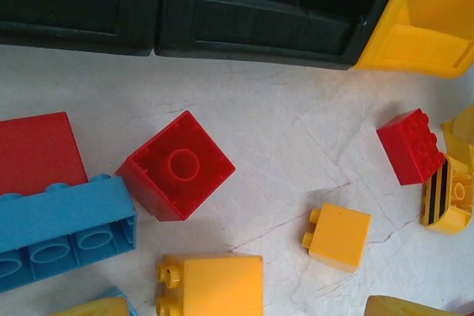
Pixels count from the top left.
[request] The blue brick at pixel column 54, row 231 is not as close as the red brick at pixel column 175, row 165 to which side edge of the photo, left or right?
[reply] right
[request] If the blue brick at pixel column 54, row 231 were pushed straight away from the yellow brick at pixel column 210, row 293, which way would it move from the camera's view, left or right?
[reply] left
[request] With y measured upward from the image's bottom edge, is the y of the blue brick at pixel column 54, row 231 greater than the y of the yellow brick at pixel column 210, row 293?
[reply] yes
